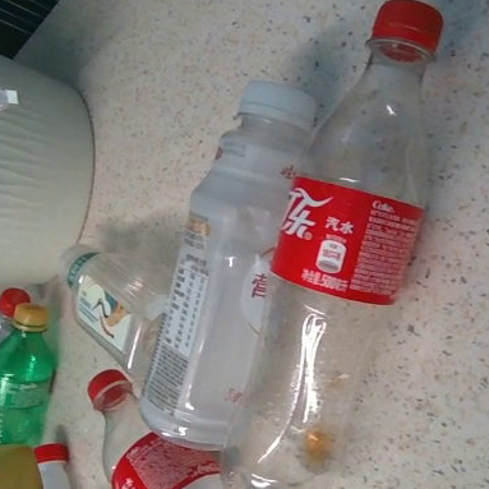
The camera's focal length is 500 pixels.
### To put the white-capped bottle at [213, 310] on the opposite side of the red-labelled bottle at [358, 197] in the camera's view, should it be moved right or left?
right

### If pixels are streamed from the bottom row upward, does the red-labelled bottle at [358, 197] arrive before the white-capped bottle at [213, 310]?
no

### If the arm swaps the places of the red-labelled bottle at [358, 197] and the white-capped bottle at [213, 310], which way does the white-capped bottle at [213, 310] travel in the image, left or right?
right

